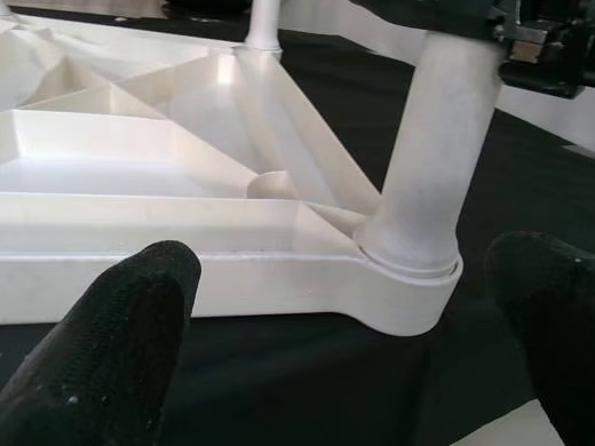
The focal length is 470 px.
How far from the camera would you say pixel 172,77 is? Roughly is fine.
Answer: About 48 centimetres
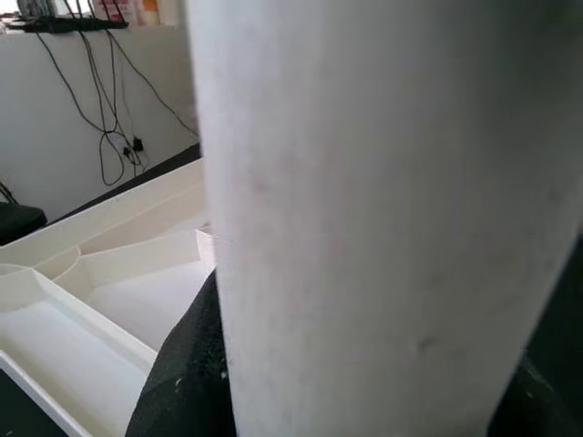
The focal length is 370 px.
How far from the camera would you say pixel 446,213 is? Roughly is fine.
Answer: About 5 centimetres
